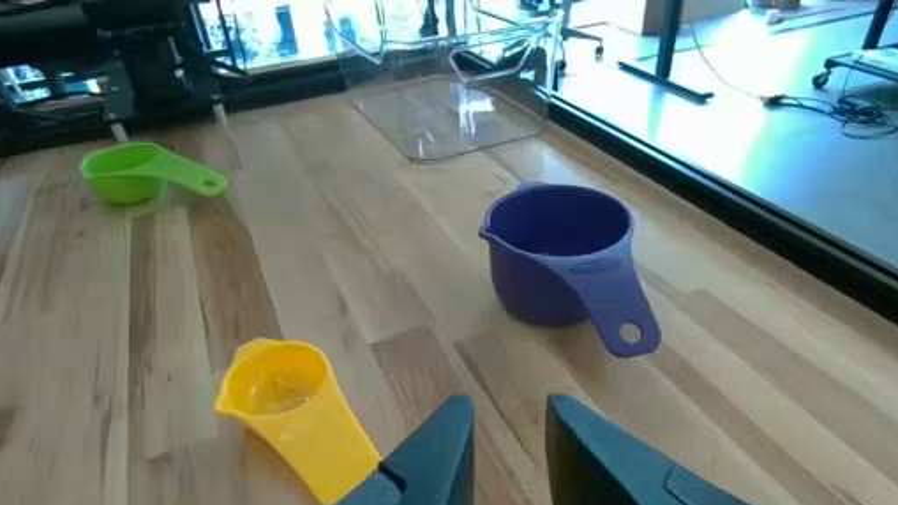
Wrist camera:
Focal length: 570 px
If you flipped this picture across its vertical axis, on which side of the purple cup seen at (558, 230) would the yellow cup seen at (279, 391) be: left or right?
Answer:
right
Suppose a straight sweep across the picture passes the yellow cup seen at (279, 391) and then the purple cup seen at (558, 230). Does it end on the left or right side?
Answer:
right
